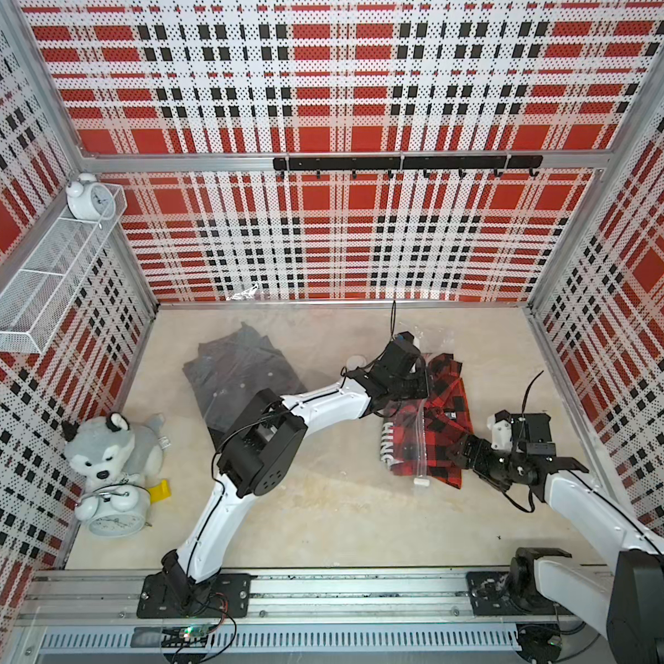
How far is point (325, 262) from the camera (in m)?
1.189
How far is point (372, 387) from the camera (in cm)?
74.9
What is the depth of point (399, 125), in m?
0.877
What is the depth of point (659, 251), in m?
0.817
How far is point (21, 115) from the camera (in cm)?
76.2
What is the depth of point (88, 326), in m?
0.964
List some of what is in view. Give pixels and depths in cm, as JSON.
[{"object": "black folded shirt", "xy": [228, 366], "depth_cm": 102.1}, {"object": "grey husky plush toy", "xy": [108, 449], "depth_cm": 73.9}, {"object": "white alarm clock on shelf", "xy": [88, 198], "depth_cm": 81.0}, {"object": "aluminium mounting rail", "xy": [280, 597], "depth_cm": 76.0}, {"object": "white wire mesh shelf", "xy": [29, 311], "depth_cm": 70.7}, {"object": "yellow small block", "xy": [162, 491], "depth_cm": 85.9}]
